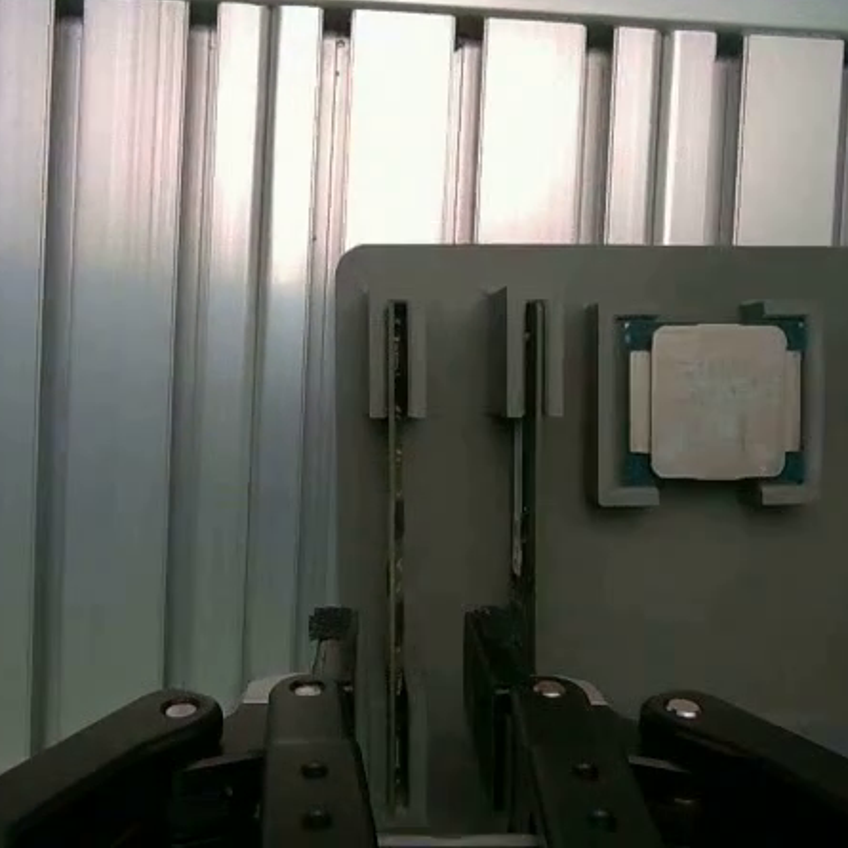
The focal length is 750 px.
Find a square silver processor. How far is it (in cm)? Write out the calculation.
Position in the image: (723, 391)
Edges: (633, 402), (797, 402)
Apparent size = 797 - 633 = 164 px
Actual size: about 4.7 cm
Distance = focal length * actual size / apparent size = 750 * 4.7 / 164 = 21.5 cm
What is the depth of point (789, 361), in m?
0.208
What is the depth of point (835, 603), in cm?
22.2
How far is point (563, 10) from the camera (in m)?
0.226
